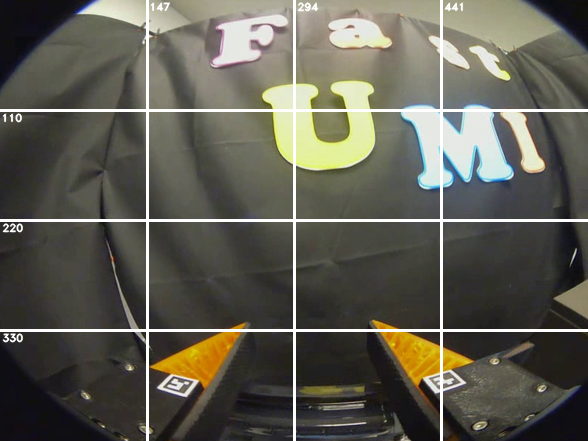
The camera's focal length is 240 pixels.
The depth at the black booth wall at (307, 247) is 61.3 centimetres.
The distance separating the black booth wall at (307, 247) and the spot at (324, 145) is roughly 32.1 centimetres.
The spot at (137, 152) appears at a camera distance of 52.5 centimetres.
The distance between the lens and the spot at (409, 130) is 61.1 centimetres.
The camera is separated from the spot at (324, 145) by 62.5 centimetres.
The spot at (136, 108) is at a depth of 52.8 centimetres.
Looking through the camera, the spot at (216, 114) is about 59.5 centimetres away.
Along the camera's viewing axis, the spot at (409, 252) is 60.7 centimetres out.
